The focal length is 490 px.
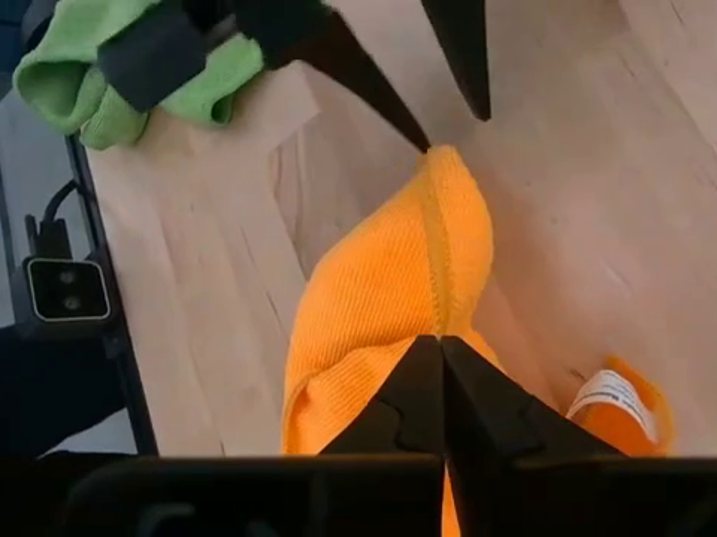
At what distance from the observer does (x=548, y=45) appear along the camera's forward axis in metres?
0.200

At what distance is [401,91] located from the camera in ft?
0.786

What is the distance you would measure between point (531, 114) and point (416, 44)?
72 mm

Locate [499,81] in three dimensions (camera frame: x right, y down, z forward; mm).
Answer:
(63, -84, 212)

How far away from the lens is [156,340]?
326 mm

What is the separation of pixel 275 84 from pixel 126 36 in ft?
0.441

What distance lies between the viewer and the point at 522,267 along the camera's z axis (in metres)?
0.199

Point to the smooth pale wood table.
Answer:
(643, 179)

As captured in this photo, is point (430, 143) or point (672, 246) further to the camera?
point (430, 143)

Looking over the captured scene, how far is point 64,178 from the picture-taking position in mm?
394

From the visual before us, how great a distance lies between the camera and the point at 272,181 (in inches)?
11.05

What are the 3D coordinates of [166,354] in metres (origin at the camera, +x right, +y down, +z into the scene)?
(-0.121, 0.054, 0.318)

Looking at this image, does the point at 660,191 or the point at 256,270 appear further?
the point at 256,270

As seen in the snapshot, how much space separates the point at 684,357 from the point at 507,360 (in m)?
0.066

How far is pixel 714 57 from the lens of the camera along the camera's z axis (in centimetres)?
16.6

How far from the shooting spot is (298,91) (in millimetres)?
276

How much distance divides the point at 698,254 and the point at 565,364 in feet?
0.208

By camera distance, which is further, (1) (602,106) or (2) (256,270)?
(2) (256,270)
